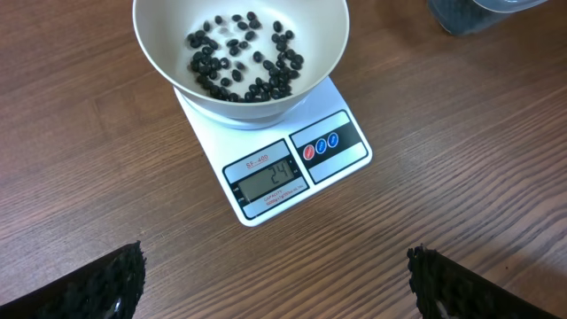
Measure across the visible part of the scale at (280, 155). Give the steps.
True span ~ 14.9 cm
Edges: (209, 161), (340, 95)
Apparent span = sqrt((340 - 209)**2 + (161 - 95)**2) = 147 px
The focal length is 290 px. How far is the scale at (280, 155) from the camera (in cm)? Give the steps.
Depth = focal length * true span / apparent span = 290 * 14.9 / 147 = 29.4 cm
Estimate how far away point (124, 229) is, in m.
0.264
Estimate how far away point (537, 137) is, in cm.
34.7
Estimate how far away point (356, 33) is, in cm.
35.6
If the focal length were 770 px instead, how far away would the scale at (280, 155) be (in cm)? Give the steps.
Depth = focal length * true span / apparent span = 770 * 14.9 / 147 = 78.0 cm
